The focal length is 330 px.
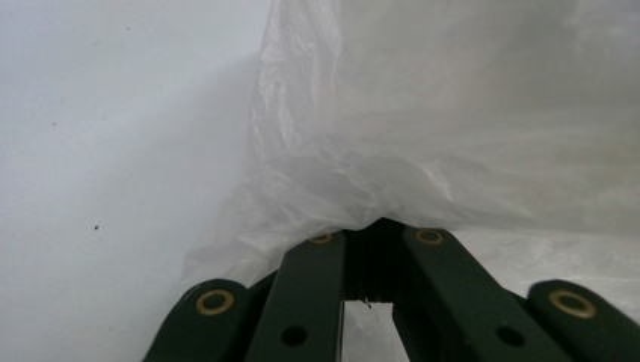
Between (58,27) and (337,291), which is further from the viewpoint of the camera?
(58,27)

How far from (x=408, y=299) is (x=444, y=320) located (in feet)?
0.06

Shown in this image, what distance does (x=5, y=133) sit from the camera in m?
0.10

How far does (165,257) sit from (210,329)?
0.05 metres

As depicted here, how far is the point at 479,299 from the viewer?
0.06 metres

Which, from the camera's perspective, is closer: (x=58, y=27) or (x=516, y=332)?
(x=516, y=332)

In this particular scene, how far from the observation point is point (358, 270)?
8.5 centimetres

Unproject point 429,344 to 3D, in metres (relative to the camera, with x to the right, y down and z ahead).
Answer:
(0.022, 0.033, 0.066)

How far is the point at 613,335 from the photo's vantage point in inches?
1.99

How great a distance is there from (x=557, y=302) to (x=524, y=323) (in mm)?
12

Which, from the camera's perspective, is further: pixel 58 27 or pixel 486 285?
pixel 58 27

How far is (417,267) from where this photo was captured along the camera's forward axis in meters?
0.07

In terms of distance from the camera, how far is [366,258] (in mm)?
86

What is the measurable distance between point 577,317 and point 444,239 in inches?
1.06

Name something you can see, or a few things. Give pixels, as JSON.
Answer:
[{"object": "film", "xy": [453, 136]}]

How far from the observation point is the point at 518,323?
1.98 inches

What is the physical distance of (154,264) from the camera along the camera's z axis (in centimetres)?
10.2

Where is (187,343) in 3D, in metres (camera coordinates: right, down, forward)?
(-0.021, 0.025, 0.050)
